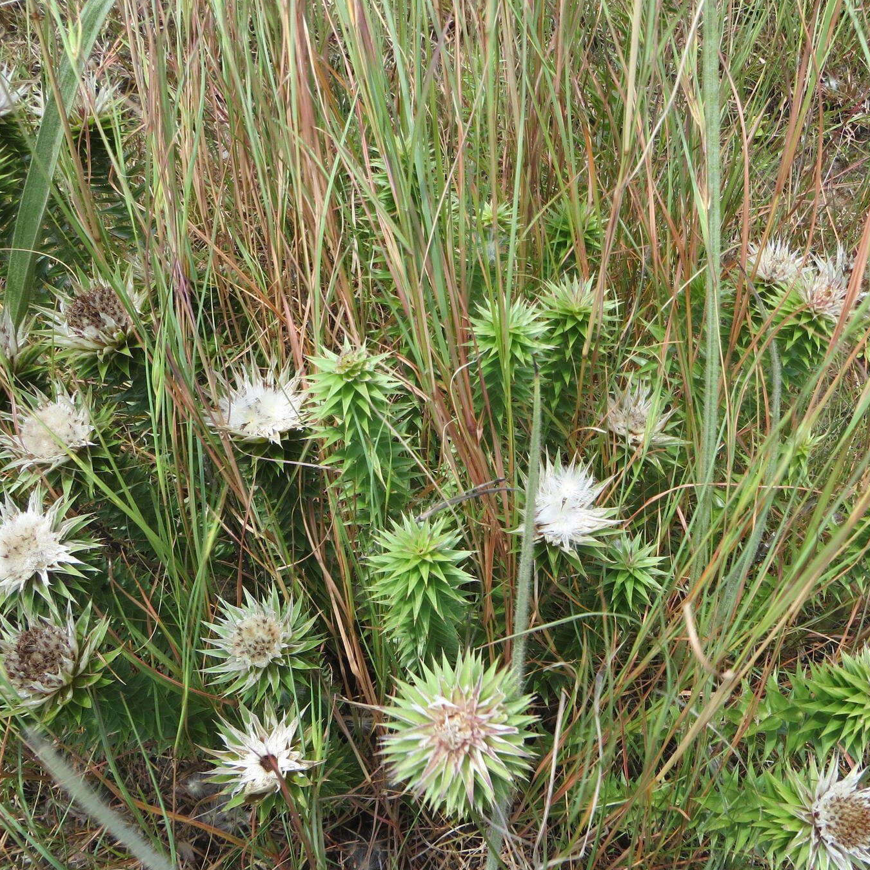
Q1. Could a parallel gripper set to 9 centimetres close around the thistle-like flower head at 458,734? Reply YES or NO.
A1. YES

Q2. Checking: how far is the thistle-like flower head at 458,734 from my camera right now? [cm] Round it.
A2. 47 centimetres

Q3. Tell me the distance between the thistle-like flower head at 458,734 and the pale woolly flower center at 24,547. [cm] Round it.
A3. 25 centimetres

